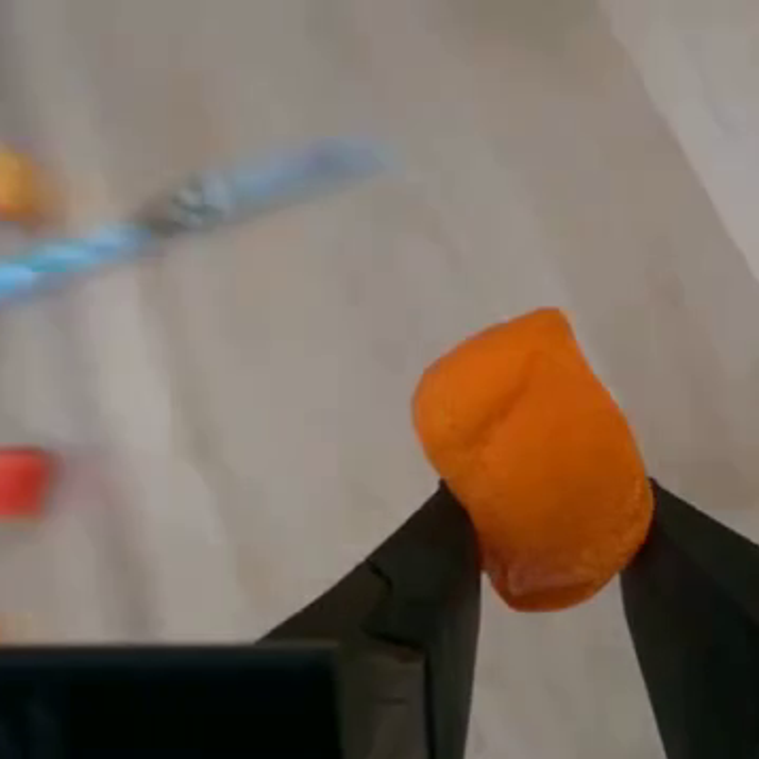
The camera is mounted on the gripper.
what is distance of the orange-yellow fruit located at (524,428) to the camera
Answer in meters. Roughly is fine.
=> 0.09 meters
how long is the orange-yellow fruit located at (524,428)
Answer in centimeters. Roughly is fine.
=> 4 centimeters
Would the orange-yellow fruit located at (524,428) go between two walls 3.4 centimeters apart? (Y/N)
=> Y
